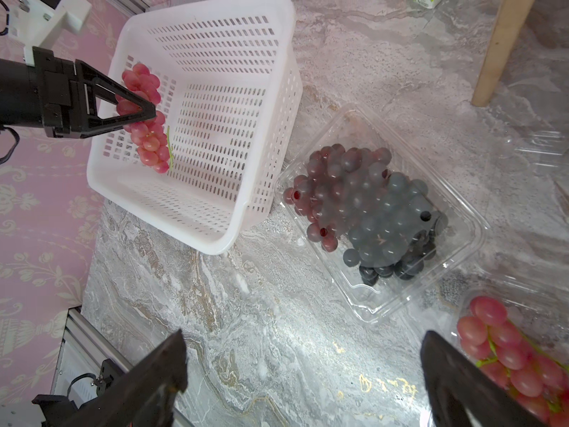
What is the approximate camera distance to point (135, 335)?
0.494 m

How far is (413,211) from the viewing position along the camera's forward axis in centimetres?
20.1

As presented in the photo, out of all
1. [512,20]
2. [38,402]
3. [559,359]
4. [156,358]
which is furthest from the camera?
[38,402]

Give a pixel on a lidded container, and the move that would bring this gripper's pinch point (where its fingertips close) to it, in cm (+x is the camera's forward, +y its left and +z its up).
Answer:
[375, 307], offset (17.1, -9.7, -5.0)

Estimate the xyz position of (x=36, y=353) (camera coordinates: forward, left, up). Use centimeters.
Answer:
(61.8, 59.2, -31.2)

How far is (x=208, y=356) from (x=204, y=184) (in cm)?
26.2

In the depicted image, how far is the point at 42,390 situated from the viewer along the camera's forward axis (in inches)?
25.34

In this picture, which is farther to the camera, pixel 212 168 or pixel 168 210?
pixel 212 168

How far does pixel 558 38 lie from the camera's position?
0.203 m

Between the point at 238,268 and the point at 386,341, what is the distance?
8.75 inches

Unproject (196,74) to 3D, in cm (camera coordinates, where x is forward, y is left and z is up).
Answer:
(45.4, 16.3, 24.2)

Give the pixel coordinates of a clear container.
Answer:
(567, 314)

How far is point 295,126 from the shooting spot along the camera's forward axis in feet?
1.123

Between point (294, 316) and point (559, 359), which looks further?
point (294, 316)

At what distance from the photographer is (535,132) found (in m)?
0.207

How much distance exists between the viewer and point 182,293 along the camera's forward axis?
1.424 ft

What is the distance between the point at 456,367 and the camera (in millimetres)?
74

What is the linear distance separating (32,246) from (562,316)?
0.880m

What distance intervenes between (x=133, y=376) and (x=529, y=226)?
299 millimetres
